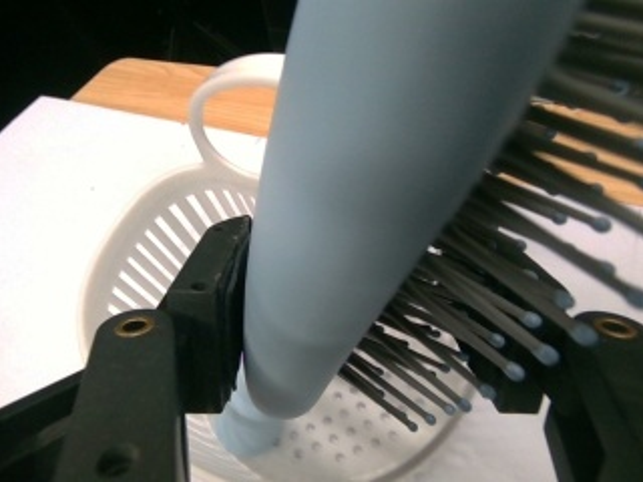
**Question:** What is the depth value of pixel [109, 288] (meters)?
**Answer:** Close to 0.160 m.

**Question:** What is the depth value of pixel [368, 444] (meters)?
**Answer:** Close to 0.188 m.

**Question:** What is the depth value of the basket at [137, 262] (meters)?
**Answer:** Close to 0.177 m.

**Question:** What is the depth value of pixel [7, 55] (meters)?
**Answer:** Close to 0.940 m.

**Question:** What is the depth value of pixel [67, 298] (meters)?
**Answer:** Close to 0.274 m.

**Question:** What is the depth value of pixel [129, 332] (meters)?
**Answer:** Close to 0.069 m.

